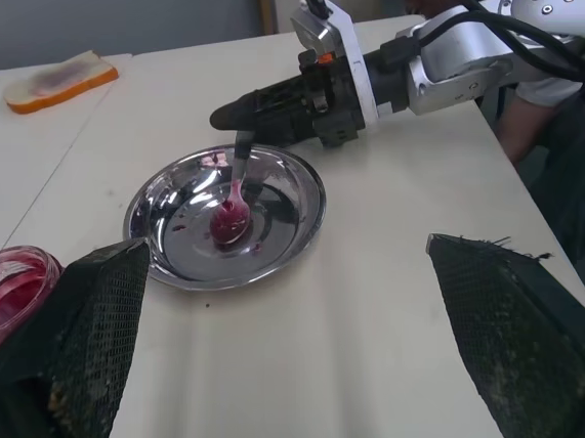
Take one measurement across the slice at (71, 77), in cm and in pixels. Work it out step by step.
Actual size ≈ 13.9 cm
Edges: (8, 104), (108, 62)
Size in the image = √((108 − 8)² + (104 − 62)²) = 108 px
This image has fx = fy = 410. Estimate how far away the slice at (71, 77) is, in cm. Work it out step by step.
Distance = focal length × actual size / size in the image = 410 × 13.9 / 108 = 52.8 cm
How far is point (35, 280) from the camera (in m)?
0.205
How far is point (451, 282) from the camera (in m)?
0.092
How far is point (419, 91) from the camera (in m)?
0.278
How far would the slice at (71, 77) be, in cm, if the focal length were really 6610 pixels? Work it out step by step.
Distance = focal length × actual size / size in the image = 6610 × 13.9 / 108 = 850.7 cm
